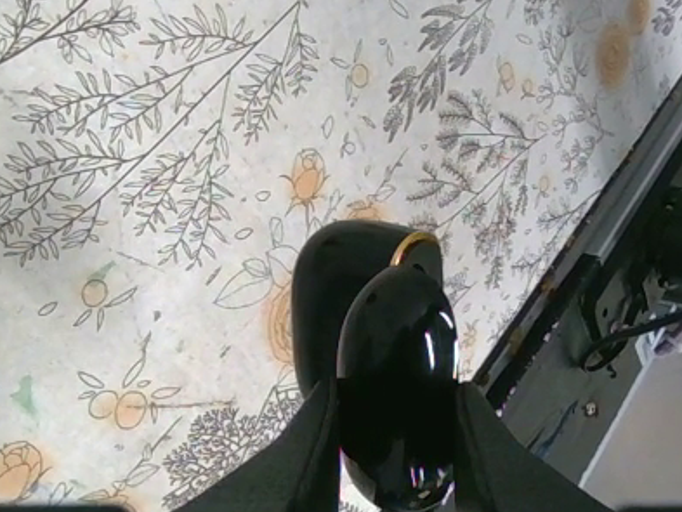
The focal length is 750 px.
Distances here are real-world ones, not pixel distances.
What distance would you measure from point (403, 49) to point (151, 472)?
0.192 m

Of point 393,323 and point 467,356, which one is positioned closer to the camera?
point 393,323

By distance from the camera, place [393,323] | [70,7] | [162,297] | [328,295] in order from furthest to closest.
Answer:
[162,297] → [70,7] → [328,295] → [393,323]

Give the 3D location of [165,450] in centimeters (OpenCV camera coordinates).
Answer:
(-6.0, 6.8, 26.2)

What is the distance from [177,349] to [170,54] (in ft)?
0.317

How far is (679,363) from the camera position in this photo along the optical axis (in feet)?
1.884

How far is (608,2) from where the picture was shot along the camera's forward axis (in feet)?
1.376

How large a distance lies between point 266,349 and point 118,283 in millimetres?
66

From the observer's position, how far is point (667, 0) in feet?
1.544

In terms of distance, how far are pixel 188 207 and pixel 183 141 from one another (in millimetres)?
22

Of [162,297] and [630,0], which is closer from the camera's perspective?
[162,297]

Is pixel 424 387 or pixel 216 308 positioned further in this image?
pixel 216 308

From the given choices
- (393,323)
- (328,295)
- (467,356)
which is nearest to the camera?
(393,323)

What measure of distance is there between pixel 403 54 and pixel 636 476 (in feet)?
1.307

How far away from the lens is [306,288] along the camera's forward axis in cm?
15.6

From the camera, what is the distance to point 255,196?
27.3 centimetres

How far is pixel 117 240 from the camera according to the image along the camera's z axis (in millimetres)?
240

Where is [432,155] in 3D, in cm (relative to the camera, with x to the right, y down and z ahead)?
(4.2, -4.5, 33.5)

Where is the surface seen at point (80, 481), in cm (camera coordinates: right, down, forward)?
(-8.2, 7.2, 24.2)

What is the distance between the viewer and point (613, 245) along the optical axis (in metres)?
0.454

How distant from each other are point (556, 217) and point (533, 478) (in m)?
0.342

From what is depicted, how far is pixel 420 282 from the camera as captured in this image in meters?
0.135

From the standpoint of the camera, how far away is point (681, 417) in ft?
1.955
